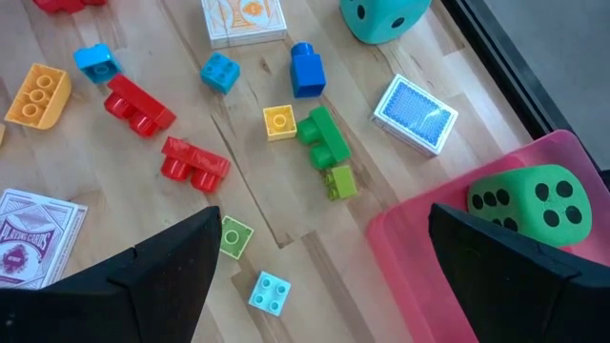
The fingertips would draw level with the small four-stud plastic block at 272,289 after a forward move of 14 centimeters.
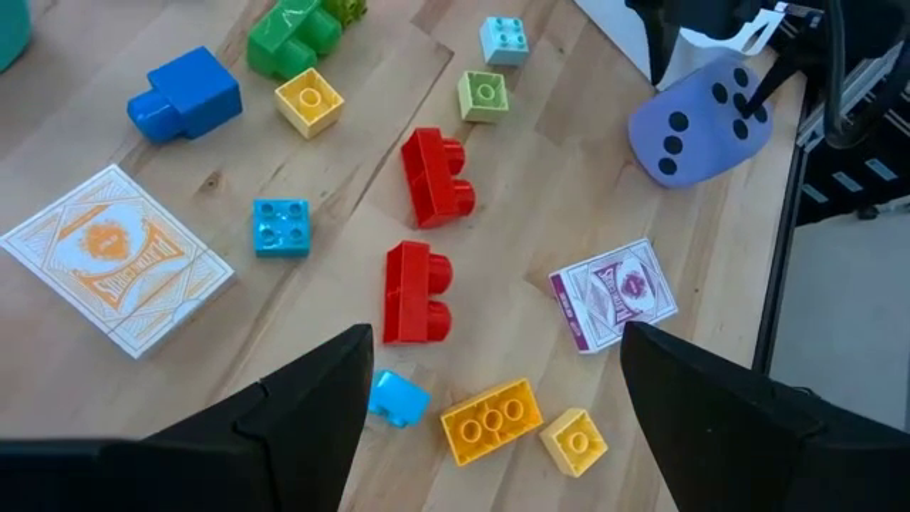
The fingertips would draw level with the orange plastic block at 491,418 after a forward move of 15 centimeters.
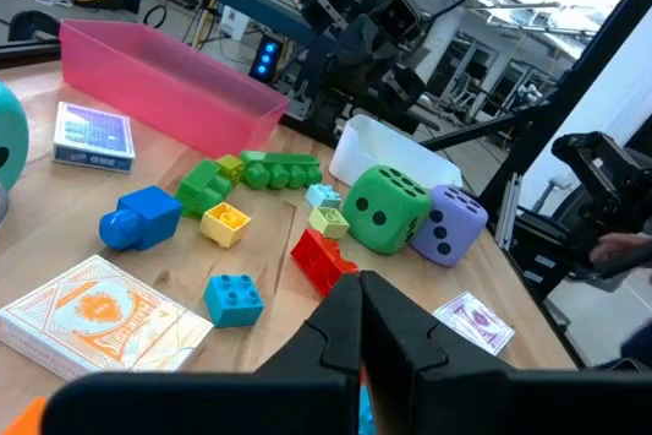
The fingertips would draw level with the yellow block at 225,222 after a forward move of 23 centimeters.
